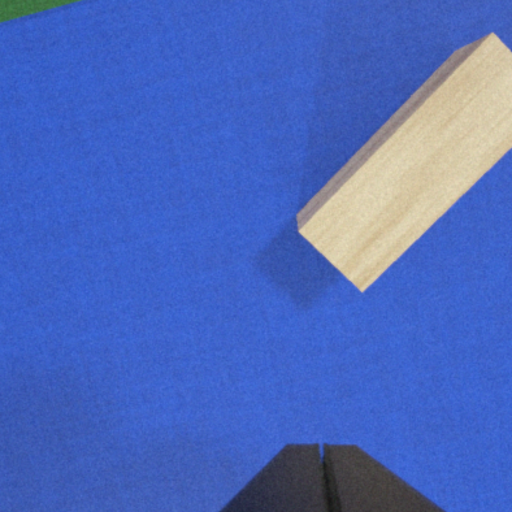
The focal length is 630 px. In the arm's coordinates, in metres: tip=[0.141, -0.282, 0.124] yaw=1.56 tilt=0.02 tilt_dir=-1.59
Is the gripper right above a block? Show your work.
Block: at (424, 159)
Where the gripper would land: (305, 321)
Offset right in the picture ≈ 0.033 m
Offset up in the picture ≈ 0.061 m
Picture right, in the arm's axes = (cos(yaw), sin(yaw)) = (cos(1.56), sin(1.56)) = (0.011, 1.000)
Picture up, in the arm's axes = (-sin(yaw), cos(yaw)) = (-1.000, 0.011)
Move = offset right × picture right + offset up × picture up = 0.033 × (0.011, 1.000) + 0.061 × (-1.000, 0.011) = (-0.061, 0.034) m
Target = tip + move = (0.141, -0.282) + (-0.061, 0.034) = (0.080, -0.248) m
Length of the move = √((-0.061)² + 0.034²) = 0.070 m
Lined up (within 0.02 m)? 0.070 ≥ 0.02, so no
